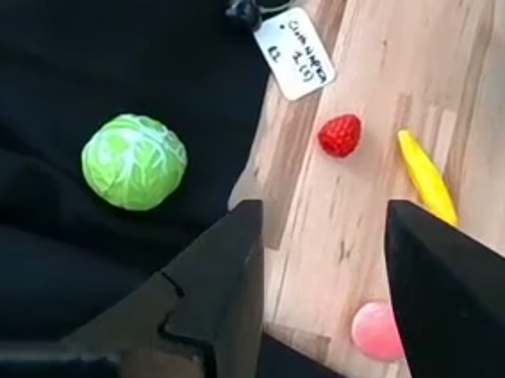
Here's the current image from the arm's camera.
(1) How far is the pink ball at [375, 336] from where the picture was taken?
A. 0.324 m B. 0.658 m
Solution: A
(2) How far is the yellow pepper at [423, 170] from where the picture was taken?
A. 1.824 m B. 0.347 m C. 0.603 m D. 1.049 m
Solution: B
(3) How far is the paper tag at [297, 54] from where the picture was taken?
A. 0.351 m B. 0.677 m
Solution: A
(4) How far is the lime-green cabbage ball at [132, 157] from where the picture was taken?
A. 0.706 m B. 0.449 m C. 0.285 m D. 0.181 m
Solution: C
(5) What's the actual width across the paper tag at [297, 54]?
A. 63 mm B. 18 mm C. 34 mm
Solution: C
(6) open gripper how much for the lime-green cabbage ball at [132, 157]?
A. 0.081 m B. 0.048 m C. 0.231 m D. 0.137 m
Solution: B
